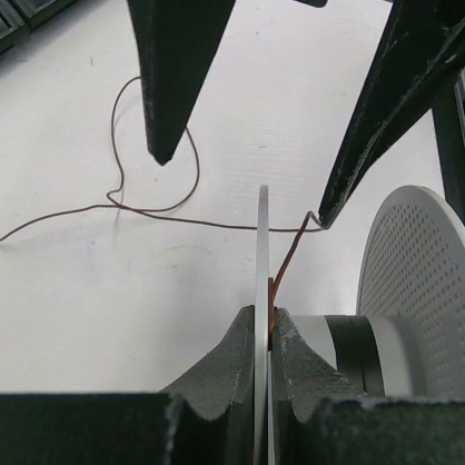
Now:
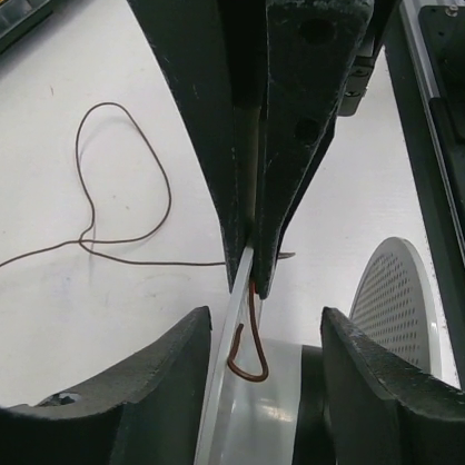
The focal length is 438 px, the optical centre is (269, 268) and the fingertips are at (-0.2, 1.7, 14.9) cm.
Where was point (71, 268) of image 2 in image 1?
[97, 232]
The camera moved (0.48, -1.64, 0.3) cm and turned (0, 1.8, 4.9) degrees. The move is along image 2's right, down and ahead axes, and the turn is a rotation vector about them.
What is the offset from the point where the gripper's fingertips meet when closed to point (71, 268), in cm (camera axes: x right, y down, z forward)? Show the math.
Same point in image 1: (97, 232)
Lens distortion: small
With the camera's turn undone = (97, 232) rotated by (0, -1.8, -4.9) degrees = (78, 247)
Parallax in y = 247 - 268 = -21 px
Pixels from centre = 247 - 268 = -21 px
Depth = (focal length * move down - pixels from centre * move ahead) / parallax = (438 * (-1.64) - (-21) * 0.3) / (-21) = (-718.32 - (-6.3)) / (-21) = -712.02 / (-21) = 33.9 cm
Right of the camera = (x - centre x) * depth / focal length = (71 - 269) * 33.9 / 438 = -15.3 cm
Down from the camera = (y - centre y) * depth / focal length = (268 - 268) * 33.9 / 438 = 0.0 cm
Offset = (right, down, depth) - fingertips = (-15.3, 0.0, 33.9) - (-0.2, 1.7, 14.9) = (-15.1, -1.7, 19.0) cm
Is that point where the fingertips would close? no
